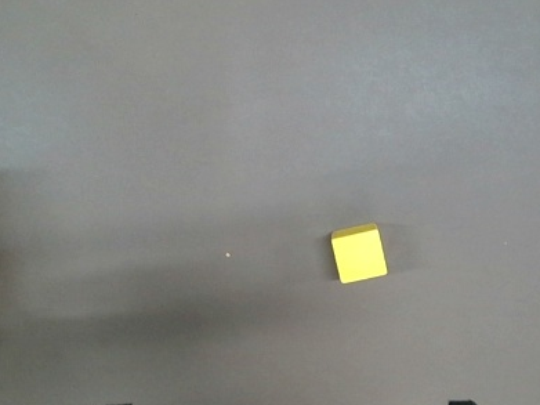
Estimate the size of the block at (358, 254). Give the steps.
True size ≈ 5.6 cm
Endpoints: (353, 227), (364, 280)
Size in the image = sqrt((364 - 353)^2 + (280 - 227)^2) = 54 px
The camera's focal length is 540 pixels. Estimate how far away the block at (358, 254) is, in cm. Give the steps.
Distance = focal length * true size / size in the image = 540 * 5.6 / 54 = 56.0 cm
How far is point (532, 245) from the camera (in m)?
0.591
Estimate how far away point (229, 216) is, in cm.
60.0
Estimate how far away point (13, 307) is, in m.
0.626
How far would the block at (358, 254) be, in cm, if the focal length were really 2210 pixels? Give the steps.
Distance = focal length * true size / size in the image = 2210 * 5.6 / 54 = 229.2 cm
